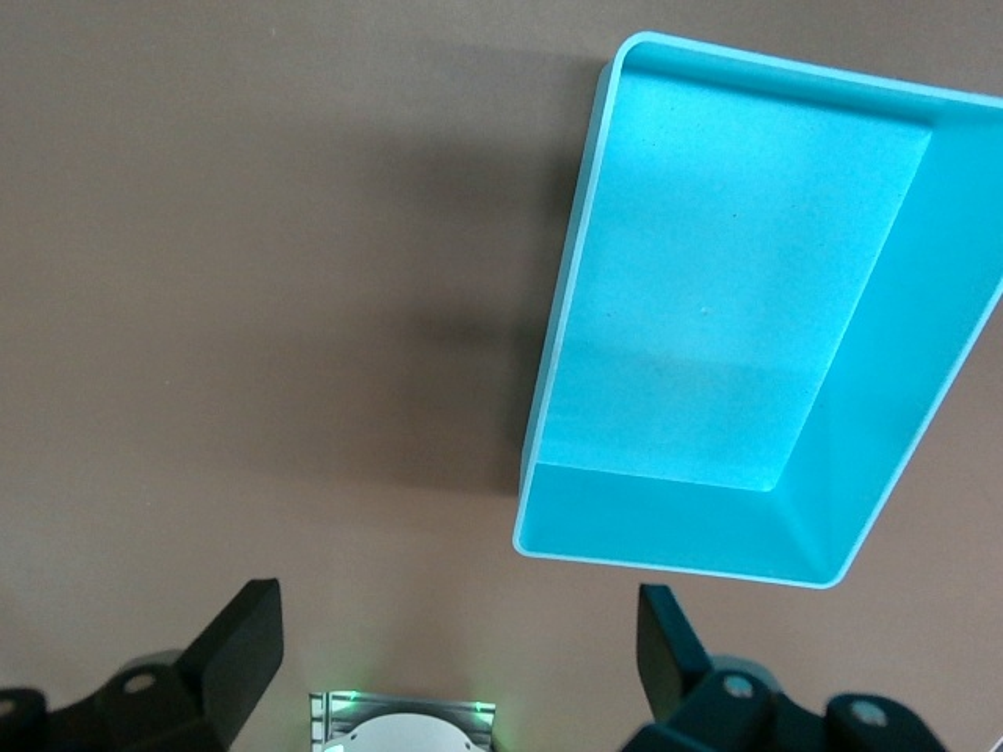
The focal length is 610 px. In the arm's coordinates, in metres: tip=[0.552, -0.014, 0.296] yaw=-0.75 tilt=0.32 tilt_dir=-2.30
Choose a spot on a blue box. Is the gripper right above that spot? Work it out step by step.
Blue box: pixel (781, 267)
Going straight down, the gripper lands at: (482, 286)
Error right in the picture: about 0.211 m
Error up in the picture: about 0.011 m
Picture right, in the arm's axes = (cos(yaw), sin(yaw)) = (cos(-0.75), sin(-0.75)) = (0.732, -0.682)
Picture up, in the arm's axes = (-sin(yaw), cos(yaw)) = (0.682, 0.732)
Move = error right * picture right + error up * picture up = 0.211 * (0.732, -0.682) + 0.011 * (0.682, 0.732) = (0.162, -0.136) m
Target = tip + move = (0.552, -0.014) + (0.162, -0.136) = (0.714, -0.150) m
Distance to move = sqrt(0.162^2 + (-0.136)^2) = 0.212 m
Lined up (within 0.02 m)? 0.212 >= 0.02, so no
